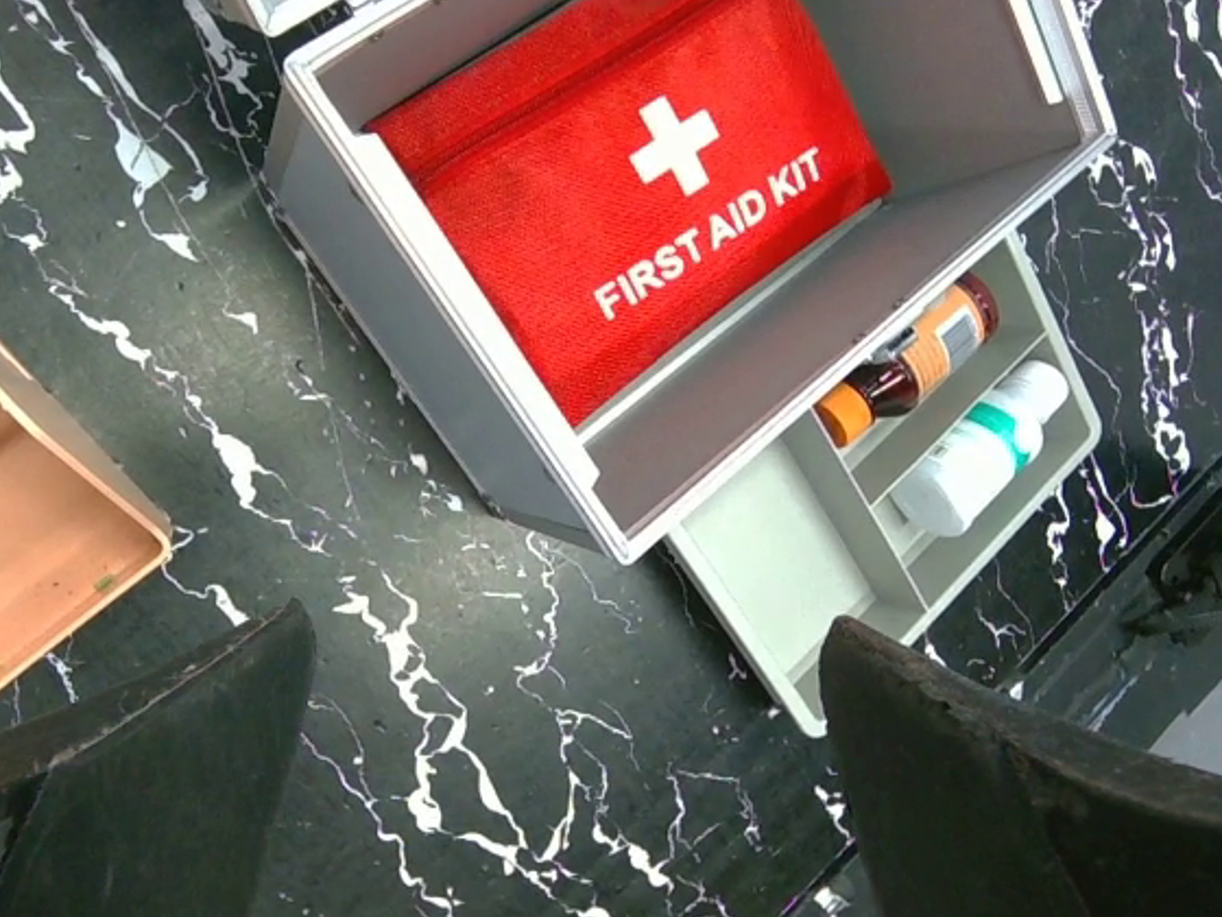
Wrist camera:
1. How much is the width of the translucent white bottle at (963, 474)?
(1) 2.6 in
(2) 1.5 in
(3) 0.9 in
2
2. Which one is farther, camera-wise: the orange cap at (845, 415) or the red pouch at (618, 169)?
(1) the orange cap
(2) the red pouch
1
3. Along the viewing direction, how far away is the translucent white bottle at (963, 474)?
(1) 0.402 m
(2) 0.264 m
1
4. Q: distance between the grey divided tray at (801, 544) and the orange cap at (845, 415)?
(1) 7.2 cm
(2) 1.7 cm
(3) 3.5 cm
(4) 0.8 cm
1
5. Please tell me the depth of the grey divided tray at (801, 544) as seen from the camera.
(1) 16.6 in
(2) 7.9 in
1
